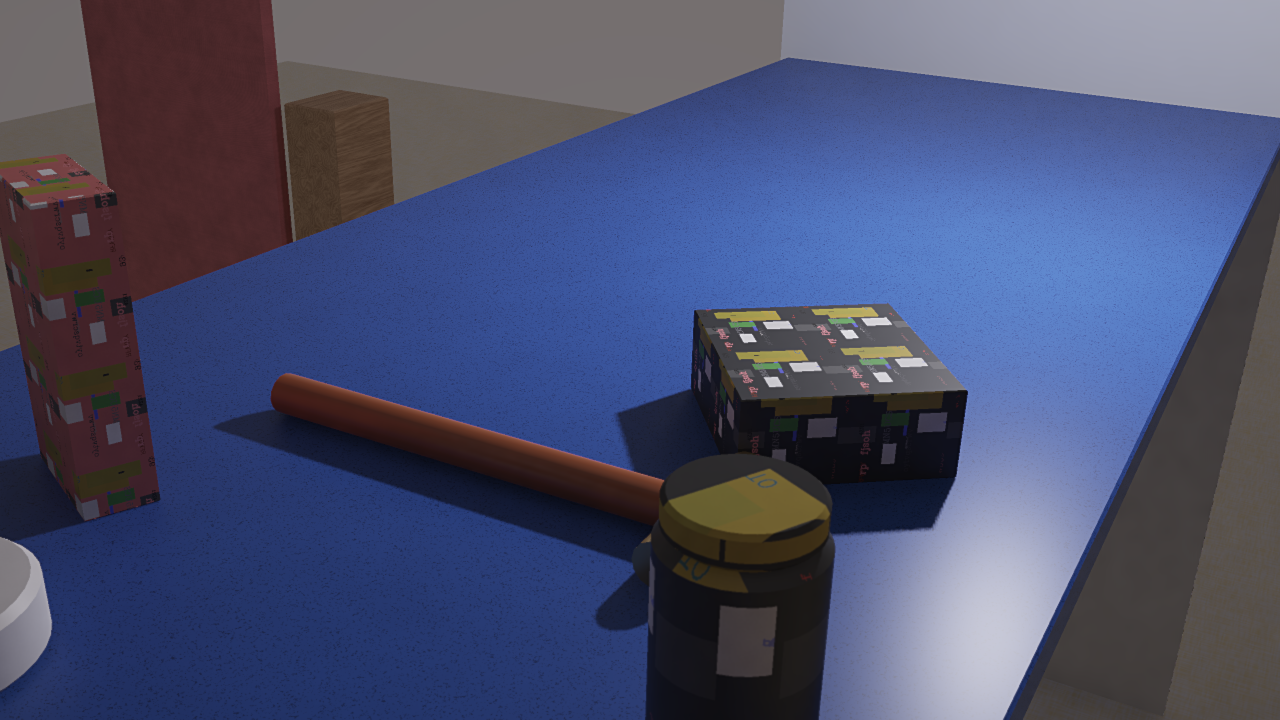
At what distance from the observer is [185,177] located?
9.969 feet

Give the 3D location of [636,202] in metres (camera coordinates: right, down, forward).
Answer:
(-0.003, -0.151, 1.237)

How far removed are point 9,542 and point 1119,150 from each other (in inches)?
49.33

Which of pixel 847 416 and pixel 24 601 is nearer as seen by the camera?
pixel 24 601

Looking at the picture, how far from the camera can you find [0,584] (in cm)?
56.4

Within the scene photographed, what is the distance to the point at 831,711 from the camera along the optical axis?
1.813 ft

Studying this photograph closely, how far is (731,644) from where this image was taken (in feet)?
1.45

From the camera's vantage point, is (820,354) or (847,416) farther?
(820,354)

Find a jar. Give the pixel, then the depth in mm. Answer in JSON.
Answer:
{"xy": [739, 592], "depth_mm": 433}

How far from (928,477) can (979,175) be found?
0.69 metres

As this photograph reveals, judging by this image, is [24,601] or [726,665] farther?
[24,601]

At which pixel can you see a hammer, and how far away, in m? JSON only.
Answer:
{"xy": [478, 452], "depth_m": 0.722}

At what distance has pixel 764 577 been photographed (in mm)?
435

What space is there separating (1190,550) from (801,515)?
5.438 ft

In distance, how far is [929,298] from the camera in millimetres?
1016

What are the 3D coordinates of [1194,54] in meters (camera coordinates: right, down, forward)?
(0.719, -0.396, 1.668)

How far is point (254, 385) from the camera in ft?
2.75

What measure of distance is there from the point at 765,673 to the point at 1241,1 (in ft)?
4.87

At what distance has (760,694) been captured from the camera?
45.1 cm
